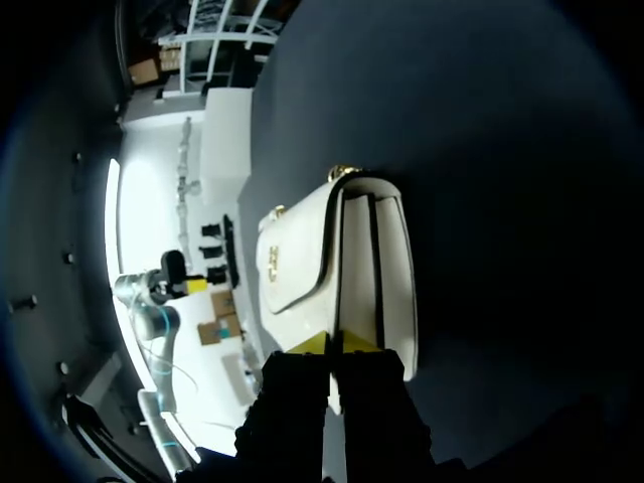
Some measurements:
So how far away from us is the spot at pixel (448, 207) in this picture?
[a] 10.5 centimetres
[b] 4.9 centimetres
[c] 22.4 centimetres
a
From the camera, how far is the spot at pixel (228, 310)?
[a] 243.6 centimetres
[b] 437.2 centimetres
a
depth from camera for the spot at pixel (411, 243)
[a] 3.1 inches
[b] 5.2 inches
b
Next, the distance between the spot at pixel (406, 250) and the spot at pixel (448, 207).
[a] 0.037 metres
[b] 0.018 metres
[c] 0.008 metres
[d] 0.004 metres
a
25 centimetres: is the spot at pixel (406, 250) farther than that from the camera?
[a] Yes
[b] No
b
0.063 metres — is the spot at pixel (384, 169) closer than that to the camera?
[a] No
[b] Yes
a
